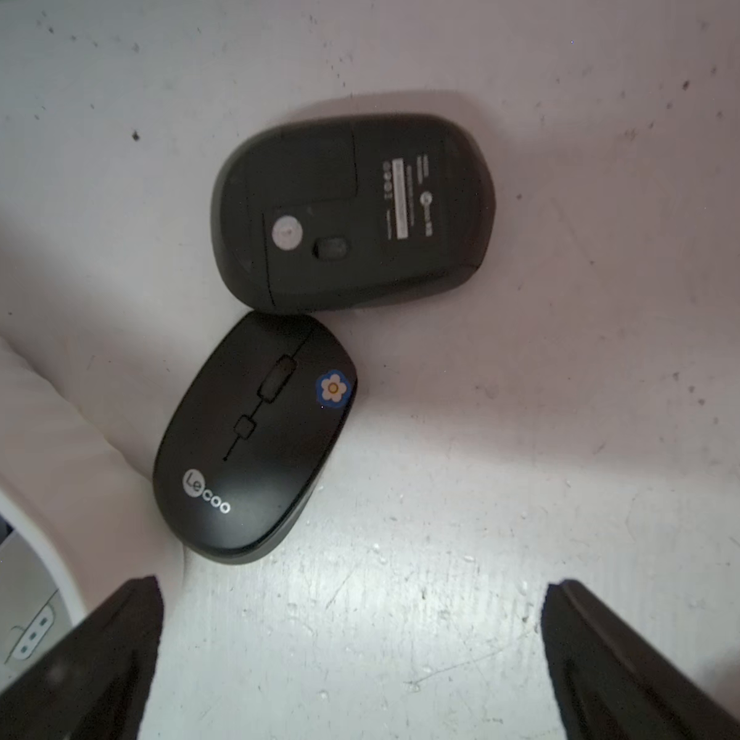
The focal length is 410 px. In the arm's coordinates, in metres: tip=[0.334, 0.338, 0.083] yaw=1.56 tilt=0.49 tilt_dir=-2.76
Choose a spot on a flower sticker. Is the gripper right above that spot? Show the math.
Flower sticker: pixel (332, 389)
Where the gripper would land: (398, 502)
Error right in the image ~ -0.022 m
Error up in the image ~ 0.043 m
Image right, in the arm's axes = (cos(yaw), sin(yaw)) = (cos(1.56), sin(1.56)) = (0.011, 1.000)
Image up, in the arm's axes = (-sin(yaw), cos(yaw)) = (-1.000, 0.011)
Move = error right * image right + error up * image up = -0.022 * (0.011, 1.000) + 0.043 * (-1.000, 0.011) = (-0.043, -0.022) m
New position = tip + move = (0.334, 0.338) + (-0.043, -0.022) = (0.291, 0.316) m
Distance to move = sqrt((-0.043)**2 + (-0.022)**2) = 0.048 m
Lined up (within 0.02 m)? 0.048 >= 0.02, so no
